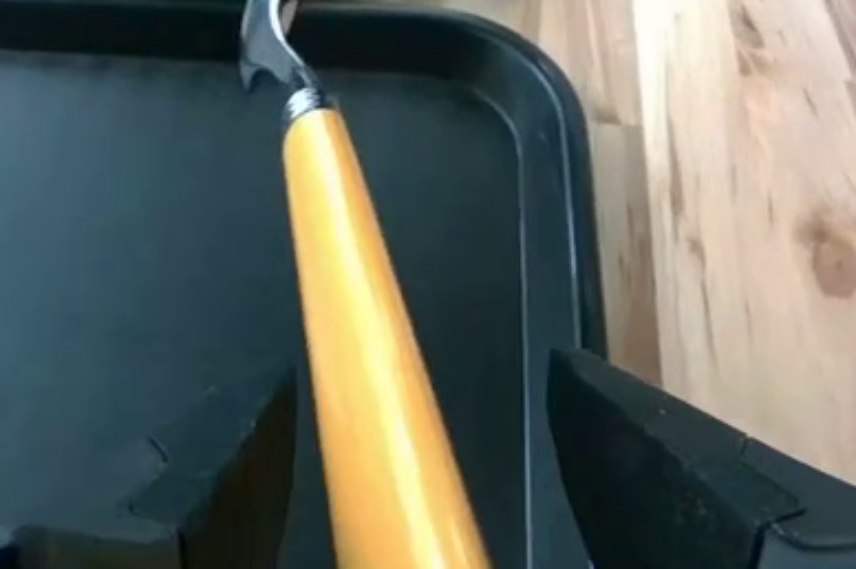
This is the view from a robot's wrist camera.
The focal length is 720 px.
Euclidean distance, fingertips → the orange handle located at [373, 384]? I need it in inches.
~1.3 in.

